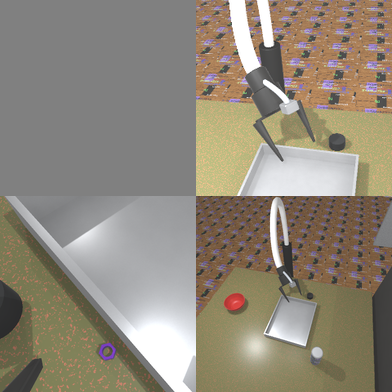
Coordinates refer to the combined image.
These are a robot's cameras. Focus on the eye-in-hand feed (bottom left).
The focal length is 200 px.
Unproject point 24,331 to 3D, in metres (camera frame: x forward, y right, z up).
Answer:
(0.147, -0.050, -0.026)

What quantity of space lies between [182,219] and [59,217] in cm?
10.9

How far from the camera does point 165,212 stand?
0.169 m

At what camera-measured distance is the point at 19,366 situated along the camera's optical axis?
13.7 cm

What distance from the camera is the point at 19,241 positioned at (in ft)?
0.598

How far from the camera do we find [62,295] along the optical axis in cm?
15.4

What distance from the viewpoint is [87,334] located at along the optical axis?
5.44 inches

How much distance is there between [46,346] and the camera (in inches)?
5.49

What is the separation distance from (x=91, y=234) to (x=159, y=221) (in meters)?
0.060

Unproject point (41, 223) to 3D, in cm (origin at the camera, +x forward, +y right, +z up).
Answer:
(18.4, -5.0, 6.3)

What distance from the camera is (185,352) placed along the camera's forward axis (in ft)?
0.391

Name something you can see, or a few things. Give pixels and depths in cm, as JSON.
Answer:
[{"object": "nut", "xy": [103, 348], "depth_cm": 12.8}, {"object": "tray", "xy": [185, 280], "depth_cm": 13.9}]

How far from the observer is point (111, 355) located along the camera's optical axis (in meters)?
0.124
